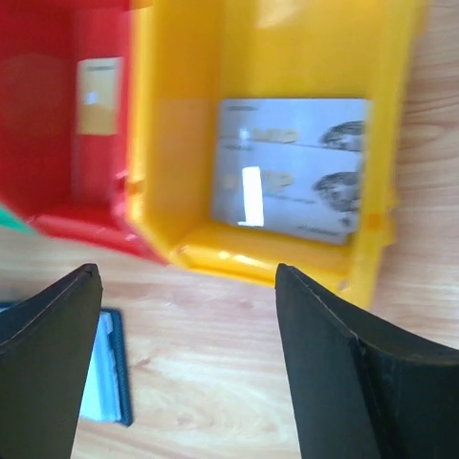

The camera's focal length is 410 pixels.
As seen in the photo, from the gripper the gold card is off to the left.
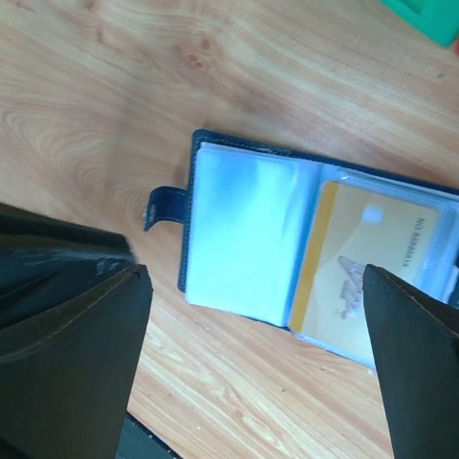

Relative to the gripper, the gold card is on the right.
